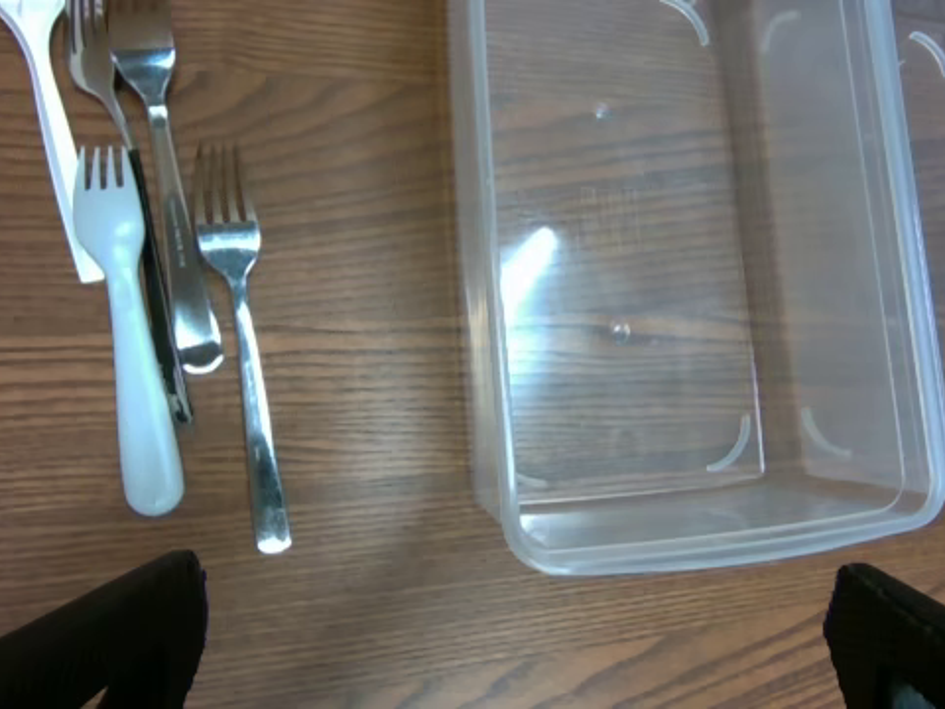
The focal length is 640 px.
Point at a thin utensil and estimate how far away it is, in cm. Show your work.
Location: (109, 205)
Opposite edges: (97, 150), (158, 515)
Size in the image = sqrt((158 - 97)^2 + (515 - 150)^2) = 370 px
Real size: about 15.7 cm
Distance from the camera = focal length * real size / size in the image = 640 * 15.7 / 370 = 27.2 cm
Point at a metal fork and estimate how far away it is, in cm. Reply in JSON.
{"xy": [87, 40], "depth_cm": 27.4}
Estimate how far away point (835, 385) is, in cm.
32.1
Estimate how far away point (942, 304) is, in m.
0.398
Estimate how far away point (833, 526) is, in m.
0.246
